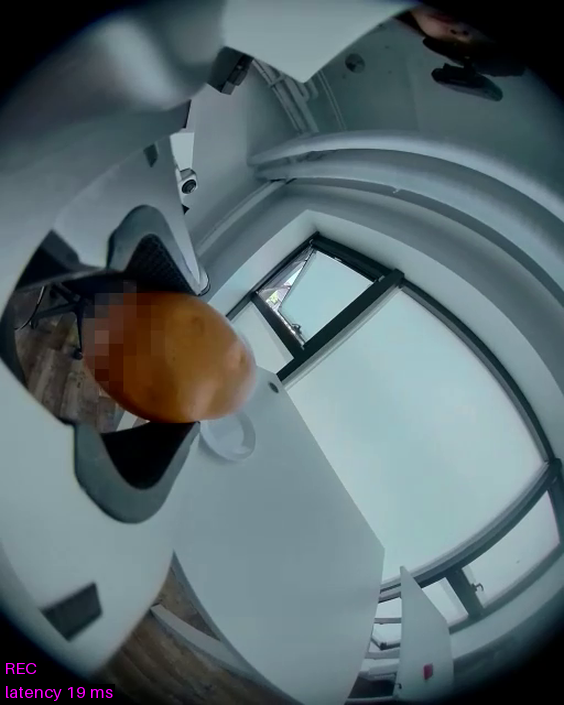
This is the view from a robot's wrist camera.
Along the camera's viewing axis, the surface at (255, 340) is 145.3 centimetres out.
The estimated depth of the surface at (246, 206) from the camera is 142.6 centimetres.
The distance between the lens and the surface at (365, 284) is 113.1 centimetres.
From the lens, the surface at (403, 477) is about 66.4 centimetres away.
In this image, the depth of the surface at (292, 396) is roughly 115.2 centimetres.
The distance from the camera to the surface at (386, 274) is 99.0 centimetres.
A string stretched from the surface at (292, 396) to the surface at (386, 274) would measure 108.3 centimetres.
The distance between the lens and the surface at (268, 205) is 154.7 centimetres.
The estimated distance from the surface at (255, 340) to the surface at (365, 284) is 101.3 centimetres.
